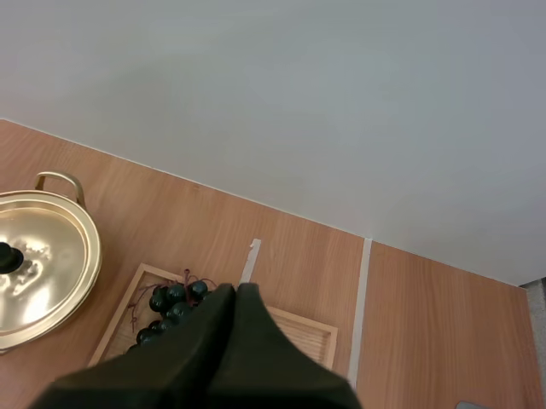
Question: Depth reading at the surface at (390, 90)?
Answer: About 0.293 m from the camera.

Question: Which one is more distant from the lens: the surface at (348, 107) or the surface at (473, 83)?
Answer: The more distant is the surface at (348, 107).

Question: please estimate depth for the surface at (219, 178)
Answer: That's 0.485 m.

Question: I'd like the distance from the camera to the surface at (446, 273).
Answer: Roughly 0.513 m from the viewpoint.

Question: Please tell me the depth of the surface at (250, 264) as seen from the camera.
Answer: Approximately 0.462 m.

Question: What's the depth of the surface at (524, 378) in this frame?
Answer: About 0.456 m from the camera.

